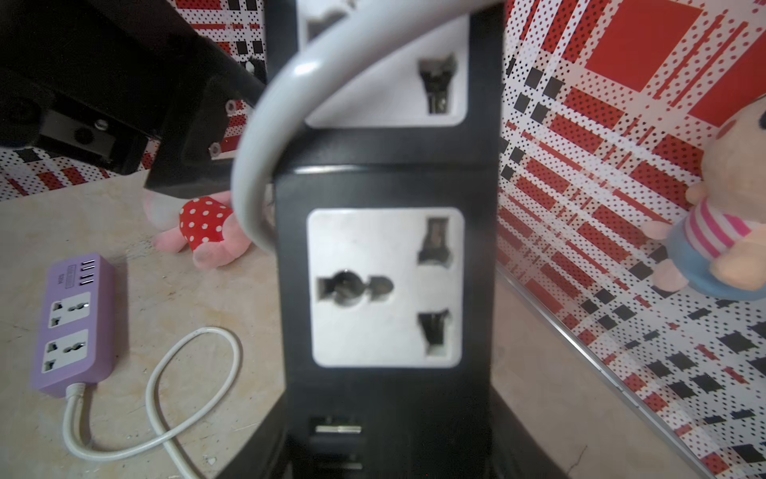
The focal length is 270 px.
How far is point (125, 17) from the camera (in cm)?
9.5
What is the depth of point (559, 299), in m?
0.482
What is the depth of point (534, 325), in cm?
44.3
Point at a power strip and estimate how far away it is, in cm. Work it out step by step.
Location: (76, 338)
Endpoints: (70, 384), (88, 254)
Size in pixels = √((88 - 70)² + (384 - 254)²) = 131 px
Physical size ≈ 15.5 cm
Distance = focal length · physical size / size in pixels = 270 · 15.5 / 131 = 31.9 cm
